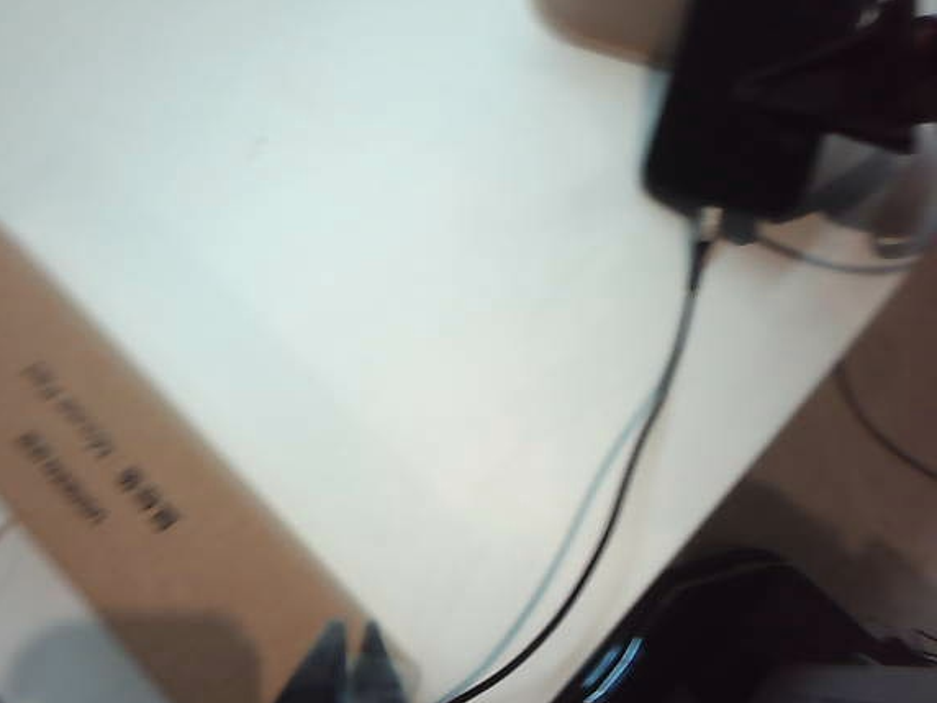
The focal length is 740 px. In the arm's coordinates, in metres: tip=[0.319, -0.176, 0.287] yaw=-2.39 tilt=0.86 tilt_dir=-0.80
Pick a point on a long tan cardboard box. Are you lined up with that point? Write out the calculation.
Long tan cardboard box: pixel (195, 576)
Where the gripper would land, going straight down: (412, 634)
Gap right in the picture ≈ -0.079 m
Gap up in the picture ≈ 0.019 m
Picture right, in the arm's axes = (cos(yaw), sin(yaw)) = (cos(-2.39), sin(-2.39)) = (-0.731, -0.683)
Picture up, in the arm's axes = (-sin(yaw), cos(yaw)) = (0.683, -0.731)
Move = gap right × picture right + gap up × picture up = -0.079 × (-0.731, -0.683) + 0.019 × (0.683, -0.731) = (0.071, 0.040) m
Goal = tip + move = (0.319, -0.176) + (0.071, 0.040) = (0.390, -0.136) m
Length of the move = √(0.071² + 0.040²) = 0.081 m
Lined up (within 0.02 m)? 0.081 ≥ 0.02, so no
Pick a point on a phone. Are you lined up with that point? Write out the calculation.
Phone: pixel (764, 13)
Where the gripper would land, going straight down: (412, 634)
Gap right in the picture ≈ 0.170 m
Gap up in the picture ≈ 0.297 m
Picture right, in the arm's axes = (cos(yaw), sin(yaw)) = (cos(-2.39), sin(-2.39)) = (-0.731, -0.683)
Picture up, in the arm's axes = (-sin(yaw), cos(yaw)) = (0.683, -0.731)
Move = gap right × picture right + gap up × picture up = 0.170 × (-0.731, -0.683) + 0.297 × (0.683, -0.731) = (0.079, -0.333) m
Goal = tip + move = (0.319, -0.176) + (0.079, -0.333) = (0.398, -0.509) m
Length of the move = √(0.079² + (-0.333)²) = 0.342 m
Lined up (within 0.02 m)? 0.342 ≥ 0.02, so no
